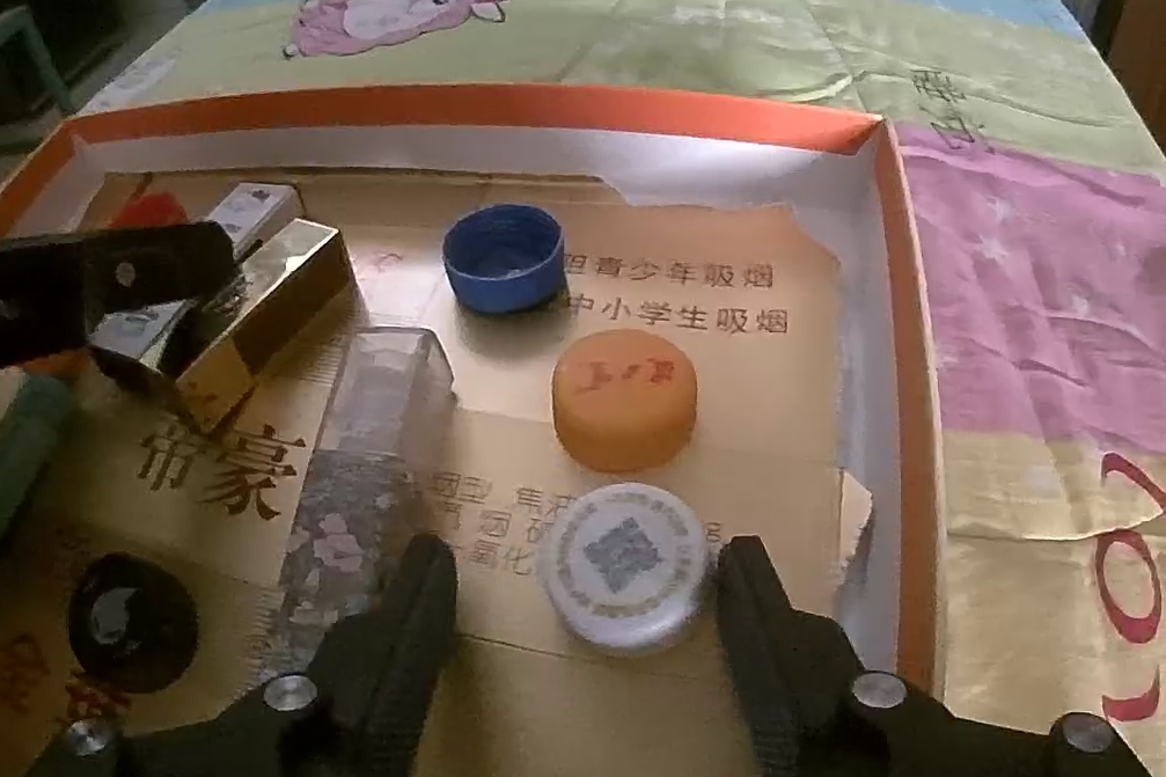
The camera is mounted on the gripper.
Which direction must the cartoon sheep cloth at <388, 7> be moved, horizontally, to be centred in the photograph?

right

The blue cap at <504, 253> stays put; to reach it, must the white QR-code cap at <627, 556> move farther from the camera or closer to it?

farther

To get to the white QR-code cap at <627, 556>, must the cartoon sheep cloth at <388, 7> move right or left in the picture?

right

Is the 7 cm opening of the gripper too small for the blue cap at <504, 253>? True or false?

false

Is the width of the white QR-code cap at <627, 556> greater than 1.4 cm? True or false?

true

